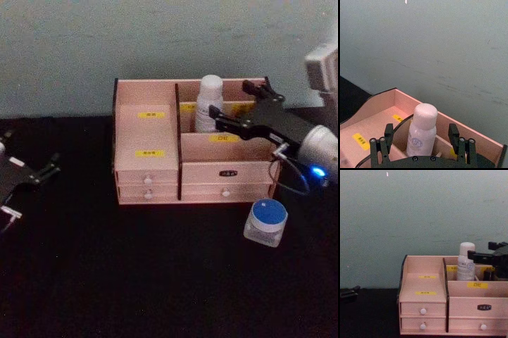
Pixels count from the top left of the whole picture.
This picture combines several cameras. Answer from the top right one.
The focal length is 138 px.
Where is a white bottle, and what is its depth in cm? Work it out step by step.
Location: (422, 131)
Opposite edges: (409, 129), (436, 132)
Size in pixels = sqrt((436 - 409)^2 + (132 - 129)^2) = 27 px
Actual size: about 4.3 cm
Distance = focal length * actual size / size in pixels = 138 * 4.3 / 27 = 22.0 cm
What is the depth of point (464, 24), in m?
0.300
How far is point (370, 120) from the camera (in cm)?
32.8
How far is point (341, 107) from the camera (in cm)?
50.0
